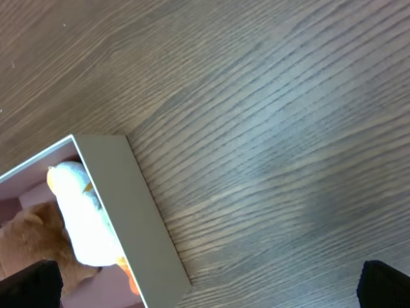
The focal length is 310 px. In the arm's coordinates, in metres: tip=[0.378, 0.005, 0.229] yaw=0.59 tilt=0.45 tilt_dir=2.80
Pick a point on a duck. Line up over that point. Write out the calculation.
Duck: at (83, 218)
Going straight down, the gripper lands at: (270, 181)
Offset right in the image ≈ -0.180 m
Offset up in the image ≈ -0.037 m
Image right, in the arm's axes = (cos(yaw), sin(yaw)) = (cos(0.59), sin(0.59)) = (0.831, 0.556)
Image up, in the arm's axes = (-sin(yaw), cos(yaw)) = (-0.556, 0.831)
Move = offset right × image right + offset up × image up = -0.180 × (0.831, 0.556) + (-0.037) × (-0.556, 0.831) = (-0.129, -0.131) m
Target = tip + move = (0.378, 0.005) + (-0.129, -0.131) = (0.249, -0.126) m
Length of the move = √((-0.129)² + (-0.131)²) = 0.184 m
Already lined up (within 0.02 m)? 0.184 ≥ 0.02, so no
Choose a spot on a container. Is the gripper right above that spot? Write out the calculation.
Container: at (135, 218)
Going straight down, the gripper lands at: (270, 181)
Offset right in the image ≈ -0.129 m
Offset up in the image ≈ -0.036 m
Image right, in the arm's axes = (cos(yaw), sin(yaw)) = (cos(0.59), sin(0.59)) = (0.831, 0.556)
Image up, in the arm's axes = (-sin(yaw), cos(yaw)) = (-0.556, 0.831)
Move = offset right × image right + offset up × image up = -0.129 × (0.831, 0.556) + (-0.036) × (-0.556, 0.831) = (-0.087, -0.102) m
Target = tip + move = (0.378, 0.005) + (-0.087, -0.102) = (0.291, -0.097) m
Length of the move = √((-0.087)² + (-0.102)²) = 0.134 m
Lined up (within 0.02 m)? 0.134 ≥ 0.02, so no
